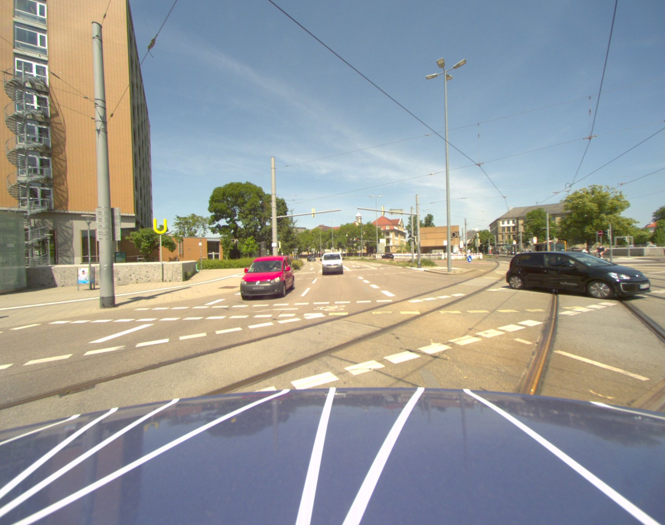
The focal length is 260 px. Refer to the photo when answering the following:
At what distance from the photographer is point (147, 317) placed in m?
8.49

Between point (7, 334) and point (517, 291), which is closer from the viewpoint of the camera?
point (7, 334)

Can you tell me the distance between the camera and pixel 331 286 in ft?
51.3

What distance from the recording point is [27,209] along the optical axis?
29.8 meters

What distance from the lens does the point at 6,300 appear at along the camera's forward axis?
12.0m

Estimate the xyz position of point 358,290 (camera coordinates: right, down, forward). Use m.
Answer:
(1.18, 1.28, 12.07)

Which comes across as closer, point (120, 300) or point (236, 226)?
point (120, 300)

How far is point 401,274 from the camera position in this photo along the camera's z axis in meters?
19.1

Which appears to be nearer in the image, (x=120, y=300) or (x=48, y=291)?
(x=120, y=300)

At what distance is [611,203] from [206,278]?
356 ft

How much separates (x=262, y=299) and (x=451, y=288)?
815cm

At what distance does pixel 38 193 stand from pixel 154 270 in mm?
26657

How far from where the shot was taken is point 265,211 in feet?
203

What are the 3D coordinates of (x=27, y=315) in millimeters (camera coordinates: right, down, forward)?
(-10481, 1831, 9015)

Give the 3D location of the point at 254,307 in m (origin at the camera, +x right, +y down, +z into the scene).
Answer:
(-2.86, 1.62, 9.58)

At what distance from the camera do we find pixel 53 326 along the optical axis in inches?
311

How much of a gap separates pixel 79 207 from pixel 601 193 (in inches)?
4681

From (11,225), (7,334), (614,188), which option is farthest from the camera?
(614,188)

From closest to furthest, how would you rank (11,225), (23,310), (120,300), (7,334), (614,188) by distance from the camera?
(7,334), (23,310), (120,300), (11,225), (614,188)

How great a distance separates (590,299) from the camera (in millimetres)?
8002

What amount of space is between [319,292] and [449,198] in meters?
11.8

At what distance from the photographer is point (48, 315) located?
902 centimetres

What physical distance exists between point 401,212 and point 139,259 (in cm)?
3769
